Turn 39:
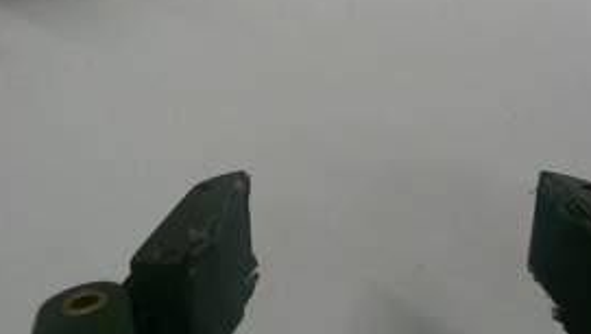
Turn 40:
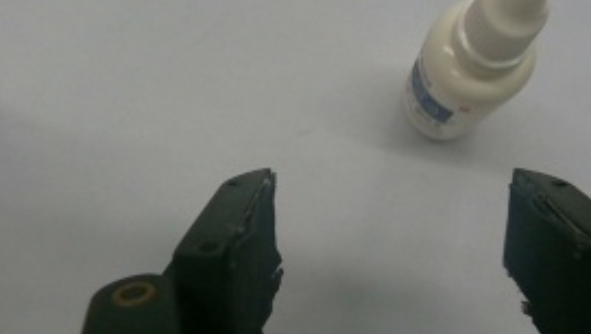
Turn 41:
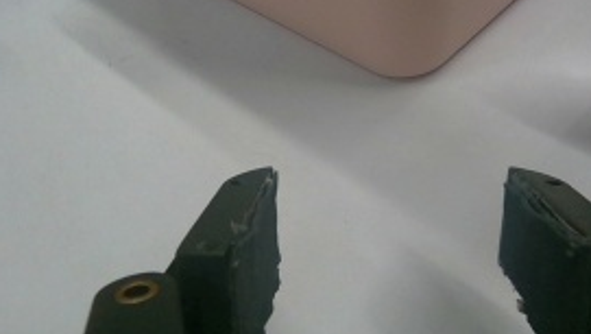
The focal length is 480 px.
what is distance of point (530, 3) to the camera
Estimated at 19.2 centimetres.
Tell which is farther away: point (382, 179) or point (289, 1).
That's point (289, 1).
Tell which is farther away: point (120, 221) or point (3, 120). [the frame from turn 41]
Point (3, 120).
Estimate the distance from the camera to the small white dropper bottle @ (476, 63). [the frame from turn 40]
I'd estimate 11.4 centimetres.
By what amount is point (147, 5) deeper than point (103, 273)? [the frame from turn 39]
Roughly 11.2 centimetres farther from the camera.
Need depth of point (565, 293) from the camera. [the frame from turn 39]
Depth: 8.1 centimetres.
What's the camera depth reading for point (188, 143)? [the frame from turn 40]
I'd say 17.8 centimetres.
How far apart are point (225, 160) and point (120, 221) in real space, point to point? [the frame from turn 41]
Just about 4.0 centimetres.
